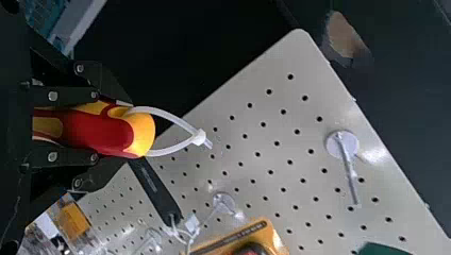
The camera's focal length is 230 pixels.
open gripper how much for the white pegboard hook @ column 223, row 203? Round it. 3 centimetres
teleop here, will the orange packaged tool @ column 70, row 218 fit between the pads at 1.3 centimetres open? no
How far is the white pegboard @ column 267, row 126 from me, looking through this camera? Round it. 28 centimetres
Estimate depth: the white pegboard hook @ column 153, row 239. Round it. 41 centimetres
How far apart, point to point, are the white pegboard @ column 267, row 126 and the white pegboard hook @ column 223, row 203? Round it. 13 centimetres
